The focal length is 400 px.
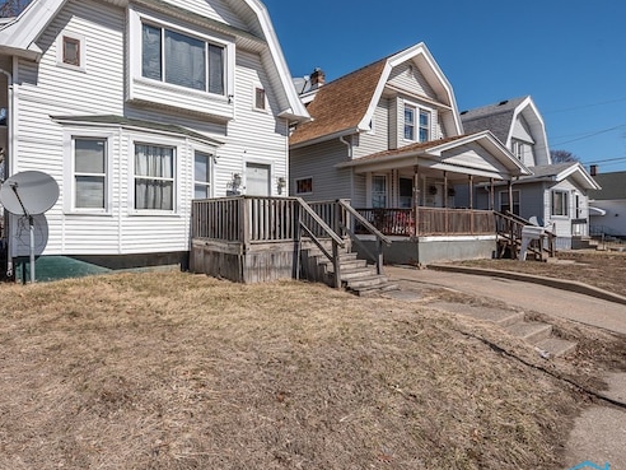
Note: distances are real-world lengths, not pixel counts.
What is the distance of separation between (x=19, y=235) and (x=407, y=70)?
50.0 ft

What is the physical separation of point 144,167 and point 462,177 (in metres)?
13.4

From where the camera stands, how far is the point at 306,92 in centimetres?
1914

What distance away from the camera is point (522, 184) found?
2173 centimetres

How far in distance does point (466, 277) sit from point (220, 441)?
950 centimetres

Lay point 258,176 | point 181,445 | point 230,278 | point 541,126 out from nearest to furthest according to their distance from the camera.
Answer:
point 181,445 → point 230,278 → point 258,176 → point 541,126

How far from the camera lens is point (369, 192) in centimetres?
1564

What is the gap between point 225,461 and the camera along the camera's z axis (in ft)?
8.65

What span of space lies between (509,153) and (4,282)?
1691 centimetres

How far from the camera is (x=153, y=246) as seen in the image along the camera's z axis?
9.27 meters

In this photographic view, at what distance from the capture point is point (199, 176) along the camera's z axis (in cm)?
1041

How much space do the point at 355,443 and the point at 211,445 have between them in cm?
105

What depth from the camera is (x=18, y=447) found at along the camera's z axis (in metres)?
2.51

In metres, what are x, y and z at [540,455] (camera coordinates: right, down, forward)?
(1.81, 1.75, 3.39)

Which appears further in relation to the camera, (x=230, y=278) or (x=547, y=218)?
(x=547, y=218)

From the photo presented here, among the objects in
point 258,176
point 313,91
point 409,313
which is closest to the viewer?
point 409,313

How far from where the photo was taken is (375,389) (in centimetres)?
382

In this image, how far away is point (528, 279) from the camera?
1049cm

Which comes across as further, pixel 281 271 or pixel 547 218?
pixel 547 218

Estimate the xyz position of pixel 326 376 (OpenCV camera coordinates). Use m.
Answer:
(0.12, 1.35, 3.91)

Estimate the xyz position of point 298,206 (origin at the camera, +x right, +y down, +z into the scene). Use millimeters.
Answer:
(-337, -631, 8741)

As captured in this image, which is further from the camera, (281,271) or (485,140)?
(485,140)

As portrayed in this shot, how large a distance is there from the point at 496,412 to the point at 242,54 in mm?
11025
